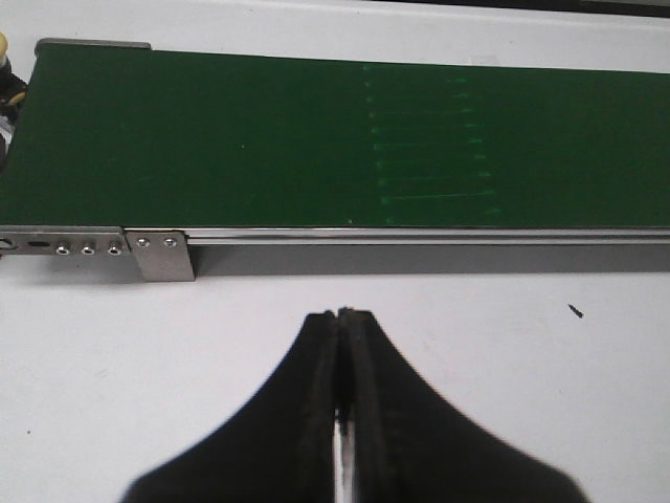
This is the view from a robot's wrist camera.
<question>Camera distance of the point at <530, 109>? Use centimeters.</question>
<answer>39.4</answer>
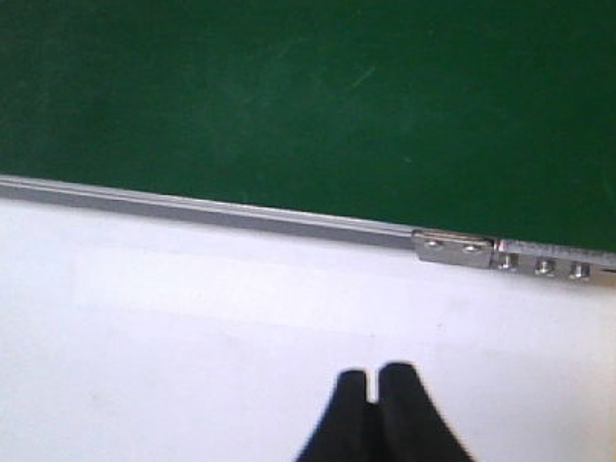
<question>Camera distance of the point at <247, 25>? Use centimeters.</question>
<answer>32.4</answer>
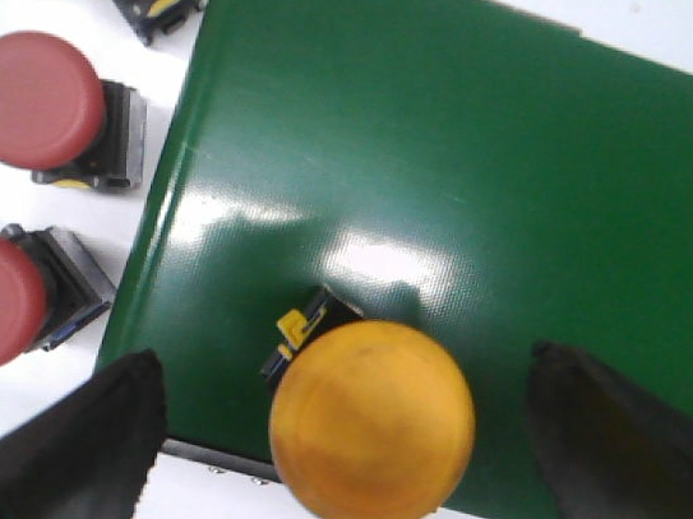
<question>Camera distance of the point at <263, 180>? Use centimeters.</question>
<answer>18.6</answer>
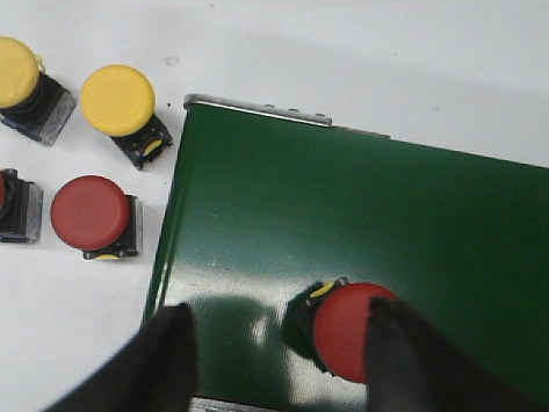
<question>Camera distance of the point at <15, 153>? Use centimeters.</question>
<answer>36.4</answer>
